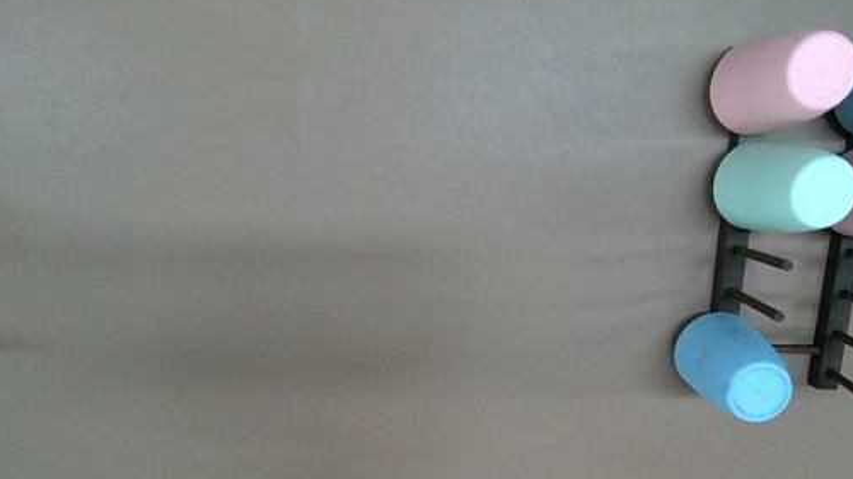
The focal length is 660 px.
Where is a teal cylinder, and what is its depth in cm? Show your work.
Position in the image: (773, 186)
Edges: (785, 144), (785, 230)
Apparent span = 230 - 144 = 86 px
True span: about 6.8 cm
Distance from the camera = focal length * true span / apparent span = 660 * 6.8 / 86 = 52.2 cm
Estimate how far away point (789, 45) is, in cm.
46.6
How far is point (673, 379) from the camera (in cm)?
64.7
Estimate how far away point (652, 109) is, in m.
0.58
